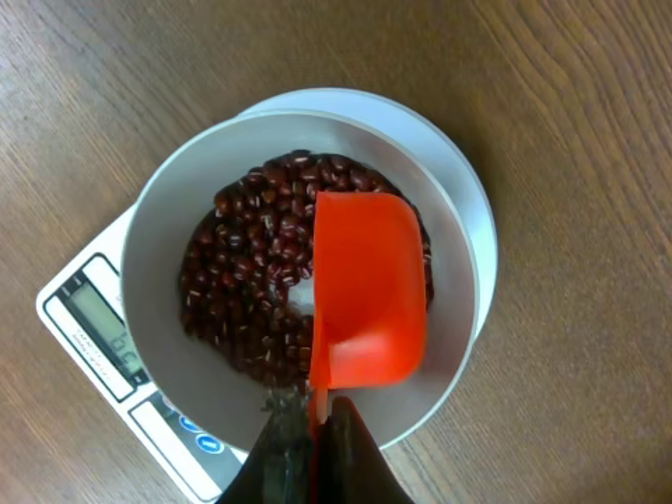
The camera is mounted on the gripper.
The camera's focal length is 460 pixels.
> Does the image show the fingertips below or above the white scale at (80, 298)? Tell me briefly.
In the image, the fingertips are below the white scale at (80, 298).
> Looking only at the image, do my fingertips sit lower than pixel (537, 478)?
No.
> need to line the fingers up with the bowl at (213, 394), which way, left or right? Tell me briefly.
Left for the bowl.
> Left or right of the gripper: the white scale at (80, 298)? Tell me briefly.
Confirmed: left.
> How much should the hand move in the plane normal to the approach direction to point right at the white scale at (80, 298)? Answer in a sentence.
Move 12.8 cm left and 4.9 cm down.
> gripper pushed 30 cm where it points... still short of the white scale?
No
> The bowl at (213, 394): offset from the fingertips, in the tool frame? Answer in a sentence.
You'd move 4.3 cm left, 5.2 cm down and 6.5 cm forward.
